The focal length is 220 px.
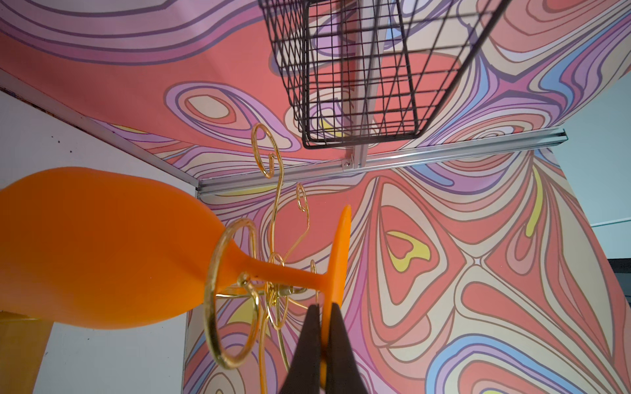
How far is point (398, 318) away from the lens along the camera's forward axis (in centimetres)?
49.5

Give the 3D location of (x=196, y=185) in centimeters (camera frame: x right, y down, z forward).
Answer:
(-33.9, -2.1, 61.7)

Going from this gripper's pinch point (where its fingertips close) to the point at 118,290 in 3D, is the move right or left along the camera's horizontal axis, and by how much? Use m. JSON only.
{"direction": "left", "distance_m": 0.086}

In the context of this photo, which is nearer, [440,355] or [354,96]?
[354,96]

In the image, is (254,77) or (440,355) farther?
(440,355)

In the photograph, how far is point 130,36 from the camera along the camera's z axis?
26.8 cm

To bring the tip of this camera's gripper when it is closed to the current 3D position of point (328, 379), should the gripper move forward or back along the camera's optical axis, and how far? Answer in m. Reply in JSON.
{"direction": "back", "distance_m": 0.028}

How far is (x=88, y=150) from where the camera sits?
347mm

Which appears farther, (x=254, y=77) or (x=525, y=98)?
(x=525, y=98)

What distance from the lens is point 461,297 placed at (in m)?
0.489

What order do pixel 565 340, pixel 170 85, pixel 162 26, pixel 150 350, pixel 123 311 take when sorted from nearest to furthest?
pixel 123 311 < pixel 162 26 < pixel 170 85 < pixel 150 350 < pixel 565 340

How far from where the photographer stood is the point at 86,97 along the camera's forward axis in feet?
1.095

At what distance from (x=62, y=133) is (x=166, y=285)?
385 mm

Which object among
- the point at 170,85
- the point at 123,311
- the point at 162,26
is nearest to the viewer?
the point at 123,311

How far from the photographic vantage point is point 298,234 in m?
0.588

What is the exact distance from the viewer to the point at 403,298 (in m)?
0.505

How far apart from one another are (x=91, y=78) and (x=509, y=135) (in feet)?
2.772

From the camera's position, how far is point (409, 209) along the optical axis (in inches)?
22.24

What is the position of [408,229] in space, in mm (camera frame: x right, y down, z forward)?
(226, 83, 550)

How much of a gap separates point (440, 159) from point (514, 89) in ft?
0.655

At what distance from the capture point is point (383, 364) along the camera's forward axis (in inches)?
18.68

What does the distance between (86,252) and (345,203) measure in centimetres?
53.0

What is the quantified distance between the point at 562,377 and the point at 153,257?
27.86 inches

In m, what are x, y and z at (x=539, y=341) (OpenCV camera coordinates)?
(0.451, 0.281, 0.447)

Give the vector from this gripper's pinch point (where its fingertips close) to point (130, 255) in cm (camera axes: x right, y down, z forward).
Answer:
(-8.2, -2.5, 0.3)

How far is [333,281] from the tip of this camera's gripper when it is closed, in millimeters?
17

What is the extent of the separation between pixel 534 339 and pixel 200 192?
85.6cm
